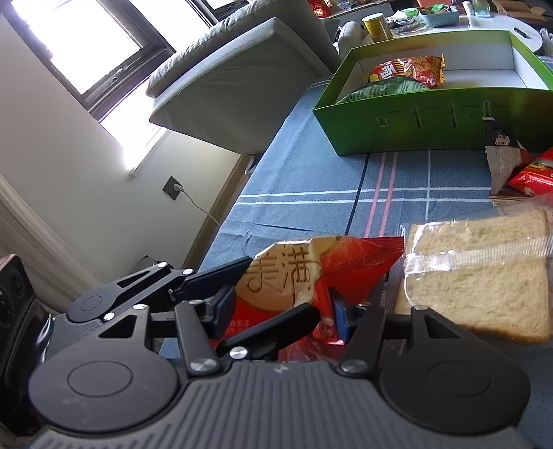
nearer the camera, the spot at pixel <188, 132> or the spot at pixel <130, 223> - the spot at pixel <188, 132>
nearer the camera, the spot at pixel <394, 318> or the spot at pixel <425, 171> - the spot at pixel <394, 318>
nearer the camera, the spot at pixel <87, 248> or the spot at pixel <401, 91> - the spot at pixel <401, 91>
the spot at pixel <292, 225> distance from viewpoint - 0.265 metres
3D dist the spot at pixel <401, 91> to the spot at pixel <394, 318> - 0.232 metres
